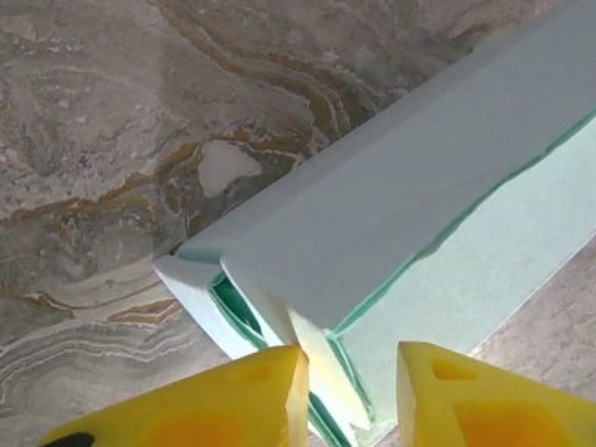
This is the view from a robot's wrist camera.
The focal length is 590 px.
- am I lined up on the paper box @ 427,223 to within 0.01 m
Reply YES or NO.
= NO
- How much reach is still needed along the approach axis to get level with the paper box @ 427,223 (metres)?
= 0.012
